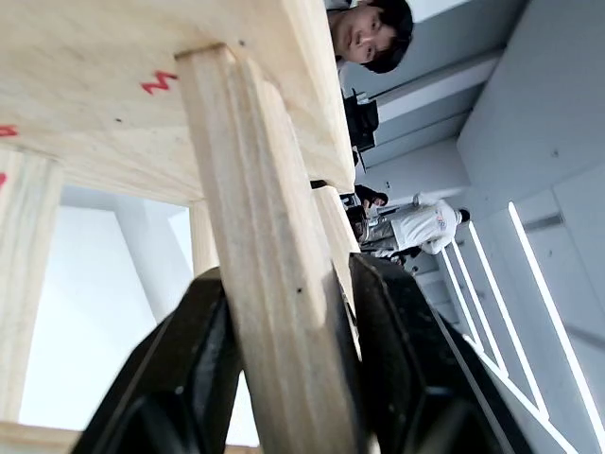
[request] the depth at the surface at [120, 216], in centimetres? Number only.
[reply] 26.5
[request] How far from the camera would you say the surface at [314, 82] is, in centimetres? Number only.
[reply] 8.2
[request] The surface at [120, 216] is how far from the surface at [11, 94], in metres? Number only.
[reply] 0.193
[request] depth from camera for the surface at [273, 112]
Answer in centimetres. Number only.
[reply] 7.4
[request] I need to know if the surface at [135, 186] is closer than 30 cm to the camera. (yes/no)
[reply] Yes
